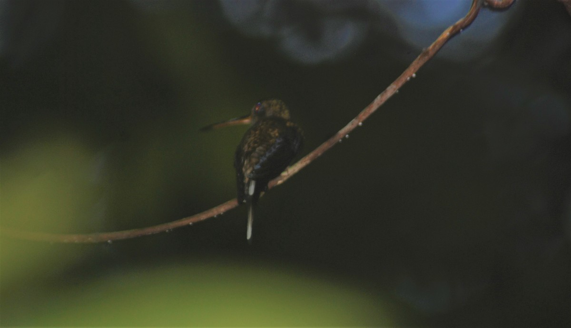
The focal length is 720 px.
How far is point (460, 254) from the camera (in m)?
0.508
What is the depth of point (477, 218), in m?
0.513
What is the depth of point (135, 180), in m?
0.493
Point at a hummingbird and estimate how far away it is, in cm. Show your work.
Location: (262, 150)
Edge pixels: (248, 241), (276, 99)
Size in pixels = √((276 - 248)² + (241 - 99)²) = 145 px
Actual size ≈ 10.0 cm
Depth = focal length × actual size / size in pixels = 720 × 10.0 / 145 = 49.7 cm
